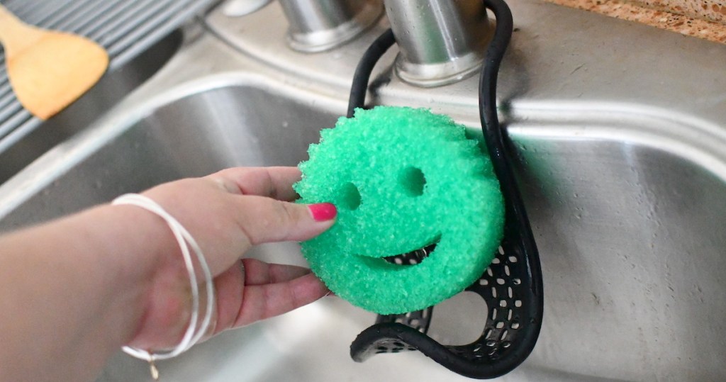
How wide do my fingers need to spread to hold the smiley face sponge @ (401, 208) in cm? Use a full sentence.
From the image, the width of the smiley face sponge @ (401, 208) is estimated at 10.5 cm.

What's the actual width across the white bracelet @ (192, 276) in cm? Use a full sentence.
The white bracelet @ (192, 276) has a width of 7.3 cm.

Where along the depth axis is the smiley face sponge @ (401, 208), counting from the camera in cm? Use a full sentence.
The scene depth at the smiley face sponge @ (401, 208) is 47.5 cm.

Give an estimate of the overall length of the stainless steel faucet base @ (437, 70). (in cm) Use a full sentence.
End to end, the stainless steel faucet base @ (437, 70) spans about 4.7 cm.

